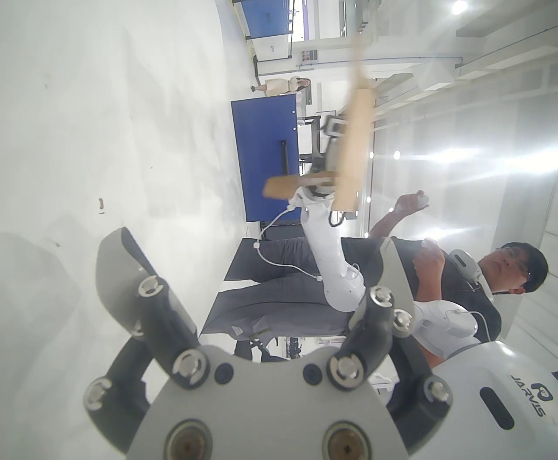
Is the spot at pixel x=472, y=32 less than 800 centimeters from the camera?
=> Yes.
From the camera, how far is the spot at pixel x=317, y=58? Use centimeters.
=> 494.0 centimeters.
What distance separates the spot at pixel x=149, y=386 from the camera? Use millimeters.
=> 181 millimeters.
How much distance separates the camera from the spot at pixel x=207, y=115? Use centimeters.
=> 38.7 centimeters.
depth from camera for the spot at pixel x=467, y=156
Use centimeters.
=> 406.4 centimeters.
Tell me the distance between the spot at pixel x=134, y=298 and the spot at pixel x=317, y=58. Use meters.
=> 6.556 meters.
